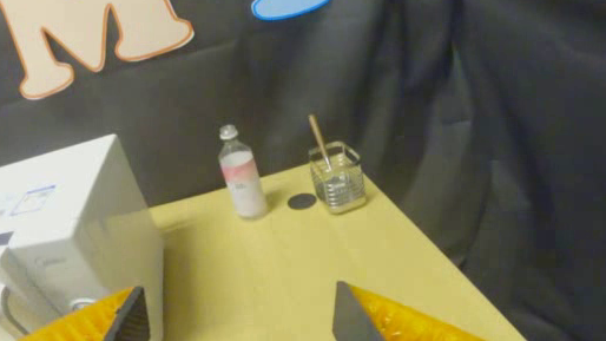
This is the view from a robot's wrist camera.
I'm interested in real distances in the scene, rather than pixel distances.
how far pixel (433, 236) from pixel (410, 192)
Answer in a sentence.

Pixel (410, 192) lies at a distance from pixel (433, 236) of about 16.3 centimeters.

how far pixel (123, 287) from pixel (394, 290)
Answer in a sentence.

Pixel (394, 290) lies at a distance from pixel (123, 287) of about 32.2 centimeters.

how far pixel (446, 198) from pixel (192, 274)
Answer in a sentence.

Pixel (192, 274) lies at a distance from pixel (446, 198) of about 65.2 centimeters.

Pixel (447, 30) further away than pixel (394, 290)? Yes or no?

Yes

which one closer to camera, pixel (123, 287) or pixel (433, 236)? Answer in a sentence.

Checking pixel (123, 287) against pixel (433, 236), the one with less depth is pixel (123, 287).

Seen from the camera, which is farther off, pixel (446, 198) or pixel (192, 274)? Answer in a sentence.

Measured from the camera, the farther of pixel (446, 198) and pixel (192, 274) is pixel (446, 198).

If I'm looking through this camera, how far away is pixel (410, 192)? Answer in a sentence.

Seen from the camera, pixel (410, 192) lies at a depth of 92.7 centimeters.

